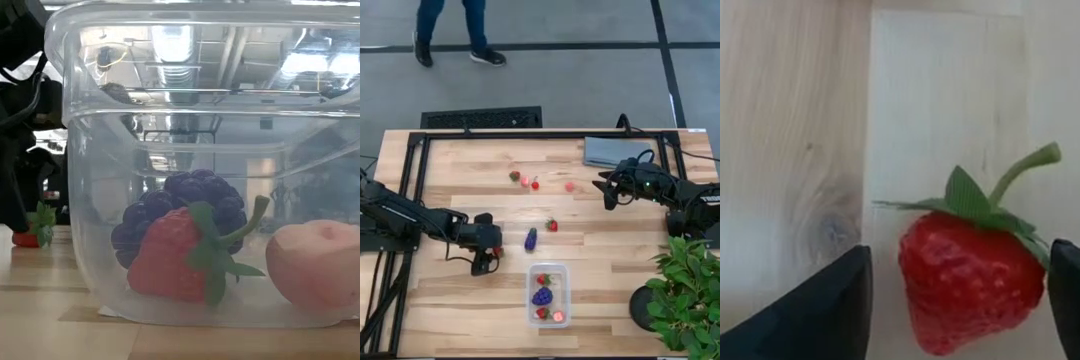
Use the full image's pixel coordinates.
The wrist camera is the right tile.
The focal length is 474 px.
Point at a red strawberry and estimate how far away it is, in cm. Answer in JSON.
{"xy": [971, 283], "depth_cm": 9.2}
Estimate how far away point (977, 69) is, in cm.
13.2
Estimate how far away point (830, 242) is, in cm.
12.0
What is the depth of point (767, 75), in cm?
12.7
